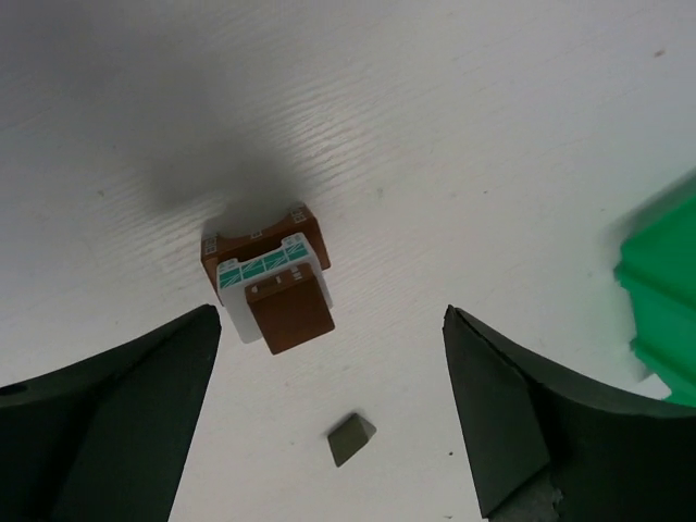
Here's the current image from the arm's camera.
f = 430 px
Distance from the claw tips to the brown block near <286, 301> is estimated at 31 millimeters.
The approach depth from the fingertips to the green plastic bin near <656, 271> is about 107 millimeters.
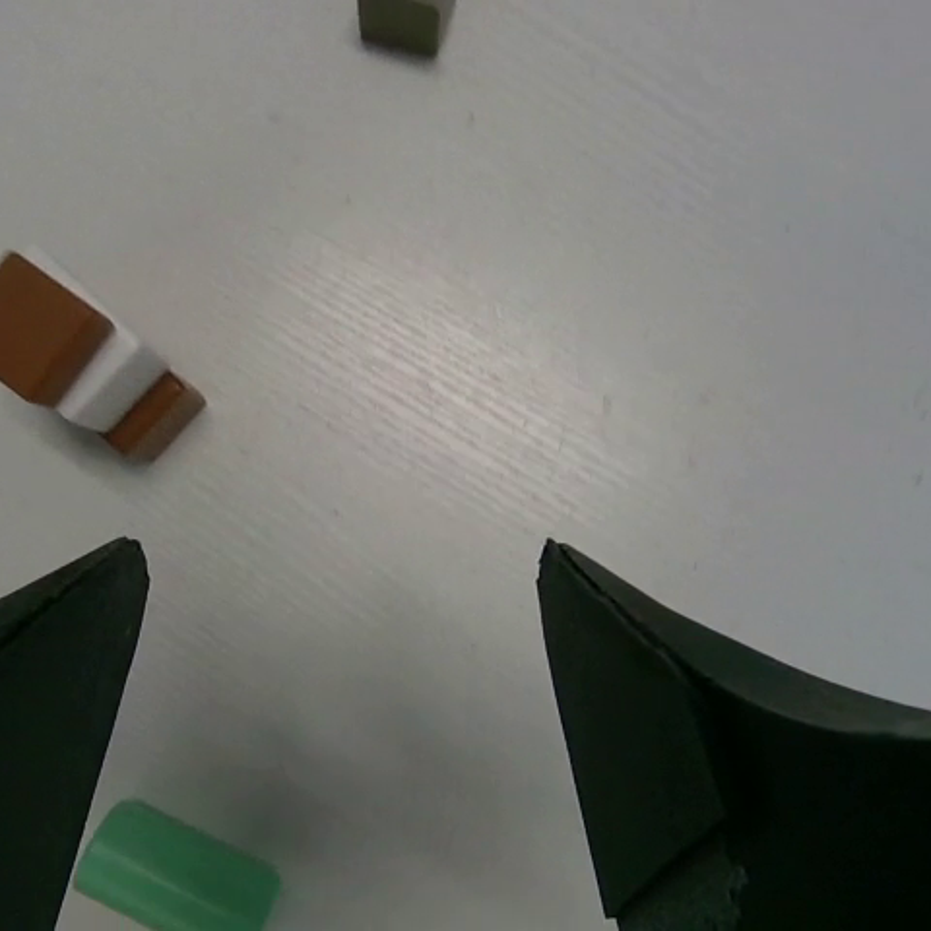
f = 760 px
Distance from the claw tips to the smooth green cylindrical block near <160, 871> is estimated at 148 millimeters.
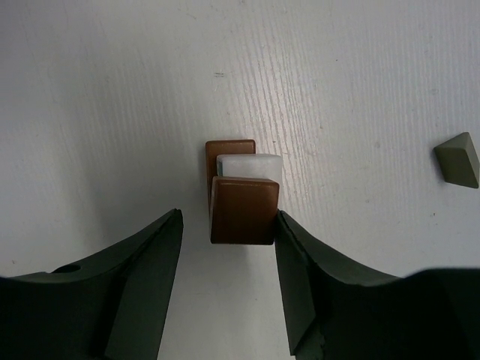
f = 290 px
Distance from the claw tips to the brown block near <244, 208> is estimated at 16 millimeters.
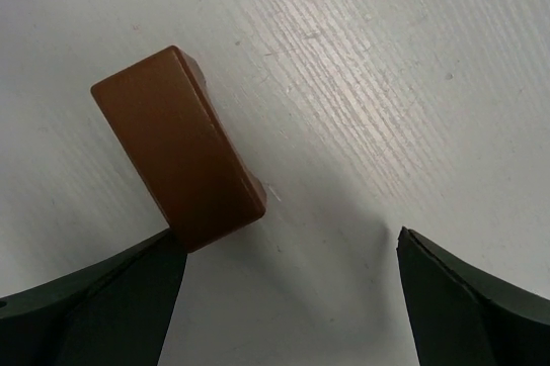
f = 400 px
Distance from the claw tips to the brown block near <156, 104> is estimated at 66 millimeters.
